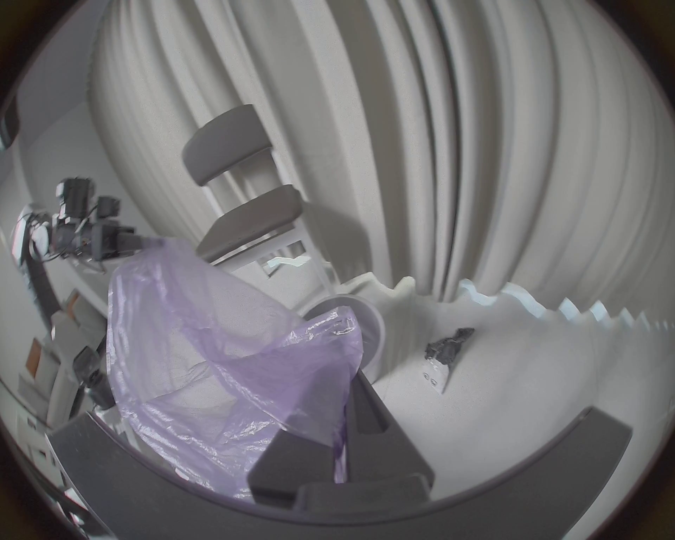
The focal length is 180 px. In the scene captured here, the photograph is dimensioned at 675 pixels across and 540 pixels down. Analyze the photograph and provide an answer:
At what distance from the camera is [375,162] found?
387mm

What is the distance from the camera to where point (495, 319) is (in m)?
0.503

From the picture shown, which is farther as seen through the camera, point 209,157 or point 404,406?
point 209,157

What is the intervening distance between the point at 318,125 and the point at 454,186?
37.4 cm

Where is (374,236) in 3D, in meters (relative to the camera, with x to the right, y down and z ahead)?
(0.122, -0.116, 0.593)

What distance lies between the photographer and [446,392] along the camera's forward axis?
41.6 centimetres

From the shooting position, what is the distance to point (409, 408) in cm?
42.1

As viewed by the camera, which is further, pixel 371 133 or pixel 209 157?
pixel 209 157

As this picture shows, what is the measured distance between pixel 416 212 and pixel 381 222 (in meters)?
0.103

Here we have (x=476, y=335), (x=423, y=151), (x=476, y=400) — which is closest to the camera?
(x=423, y=151)

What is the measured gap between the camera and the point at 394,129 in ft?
1.195

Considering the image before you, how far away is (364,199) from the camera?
1.736 feet

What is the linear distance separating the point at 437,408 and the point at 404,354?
0.195 meters

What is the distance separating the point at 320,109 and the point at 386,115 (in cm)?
17.4

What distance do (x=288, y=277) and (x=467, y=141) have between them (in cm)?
92.9

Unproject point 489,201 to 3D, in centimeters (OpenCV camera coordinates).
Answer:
(40.0, -18.3, 37.5)

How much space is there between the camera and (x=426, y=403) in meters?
0.416

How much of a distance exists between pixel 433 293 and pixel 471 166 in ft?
1.439

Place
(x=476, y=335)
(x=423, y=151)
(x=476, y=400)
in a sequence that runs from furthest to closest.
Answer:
(x=476, y=335), (x=476, y=400), (x=423, y=151)

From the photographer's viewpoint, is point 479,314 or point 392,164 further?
point 479,314

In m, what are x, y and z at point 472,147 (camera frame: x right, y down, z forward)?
(0.260, -0.236, 0.257)

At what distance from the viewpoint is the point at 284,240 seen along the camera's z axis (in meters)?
0.503

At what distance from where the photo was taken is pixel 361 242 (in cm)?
69.2
